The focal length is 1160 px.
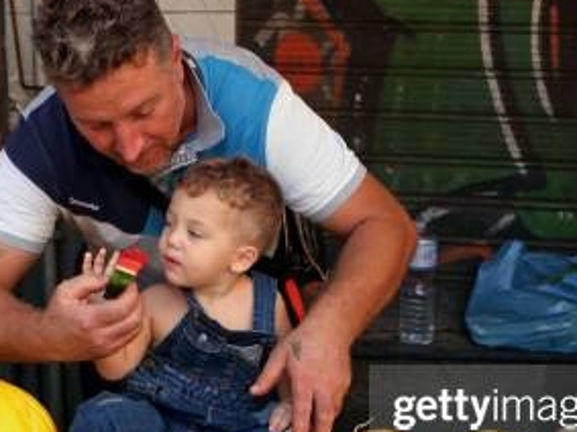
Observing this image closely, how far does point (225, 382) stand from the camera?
2513mm

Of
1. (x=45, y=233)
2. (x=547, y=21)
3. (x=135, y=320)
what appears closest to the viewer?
(x=135, y=320)

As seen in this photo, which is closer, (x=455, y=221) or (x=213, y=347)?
(x=213, y=347)

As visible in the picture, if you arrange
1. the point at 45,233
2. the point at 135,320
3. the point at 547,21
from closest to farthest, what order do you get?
the point at 135,320
the point at 45,233
the point at 547,21

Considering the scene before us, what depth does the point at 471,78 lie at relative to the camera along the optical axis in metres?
5.03

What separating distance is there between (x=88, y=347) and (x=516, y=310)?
3127 mm

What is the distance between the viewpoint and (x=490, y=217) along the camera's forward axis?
5.14 metres

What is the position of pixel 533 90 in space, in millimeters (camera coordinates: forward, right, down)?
(5038, 1045, -533)

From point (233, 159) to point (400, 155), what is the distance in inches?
105

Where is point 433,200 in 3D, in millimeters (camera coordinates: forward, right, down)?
(5138, 636, -66)

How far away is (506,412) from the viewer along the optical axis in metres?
4.53

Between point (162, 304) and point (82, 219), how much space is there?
327 millimetres

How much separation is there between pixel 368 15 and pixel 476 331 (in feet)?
4.75

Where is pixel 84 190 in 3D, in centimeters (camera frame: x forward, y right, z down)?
(265, -47, -6)

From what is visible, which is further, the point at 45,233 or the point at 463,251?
the point at 463,251

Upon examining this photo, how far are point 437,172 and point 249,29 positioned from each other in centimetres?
102

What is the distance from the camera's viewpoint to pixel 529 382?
500 centimetres

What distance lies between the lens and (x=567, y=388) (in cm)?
494

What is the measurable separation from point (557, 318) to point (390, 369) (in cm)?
78

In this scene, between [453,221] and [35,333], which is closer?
[35,333]

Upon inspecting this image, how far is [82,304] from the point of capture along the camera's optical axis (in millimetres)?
2191

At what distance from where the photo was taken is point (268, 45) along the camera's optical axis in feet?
16.5

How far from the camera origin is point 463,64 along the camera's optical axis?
5.02m
